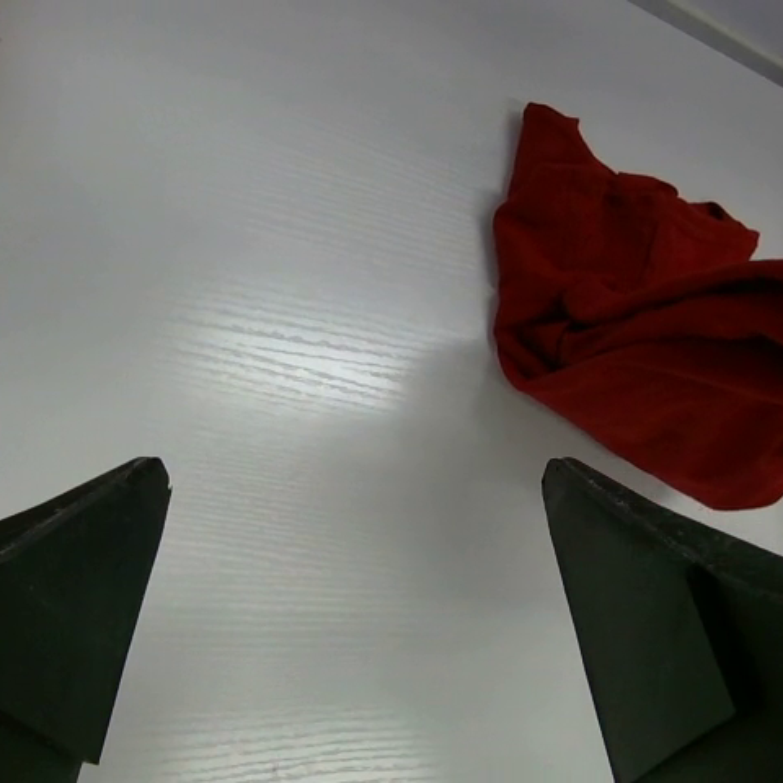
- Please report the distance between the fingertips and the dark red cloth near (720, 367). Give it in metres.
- It's 0.205 metres.
